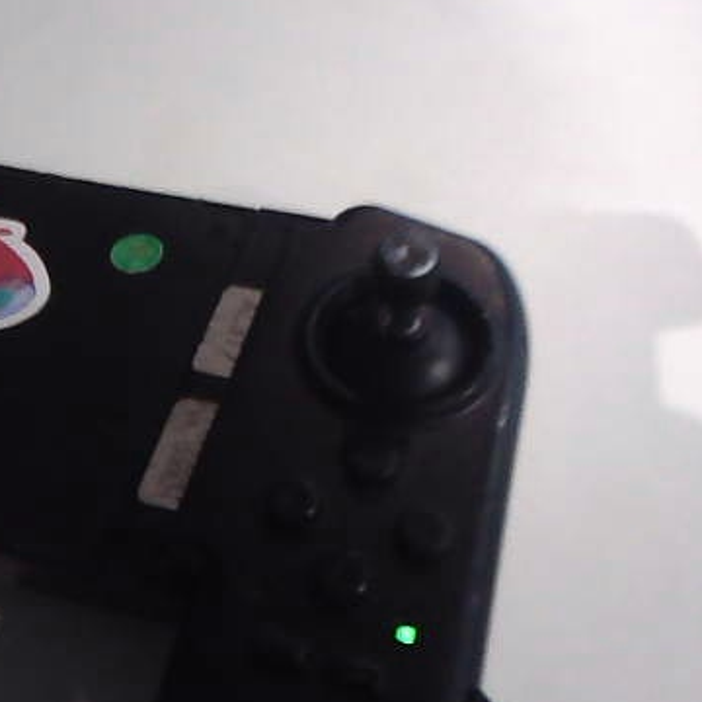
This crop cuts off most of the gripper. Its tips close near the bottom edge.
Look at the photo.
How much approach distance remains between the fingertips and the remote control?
4.9cm
